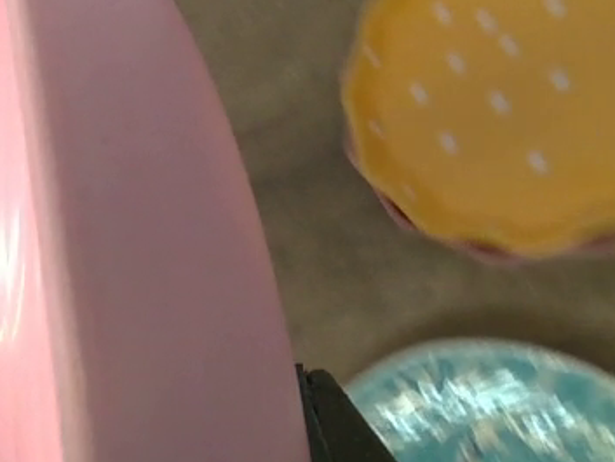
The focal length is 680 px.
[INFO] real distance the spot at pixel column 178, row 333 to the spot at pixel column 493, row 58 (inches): 13.0
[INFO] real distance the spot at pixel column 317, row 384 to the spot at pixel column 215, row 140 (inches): 1.3
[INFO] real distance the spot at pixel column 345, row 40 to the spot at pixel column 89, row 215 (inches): 15.7
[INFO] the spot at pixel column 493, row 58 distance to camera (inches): 14.2
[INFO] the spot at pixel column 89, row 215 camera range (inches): 2.4
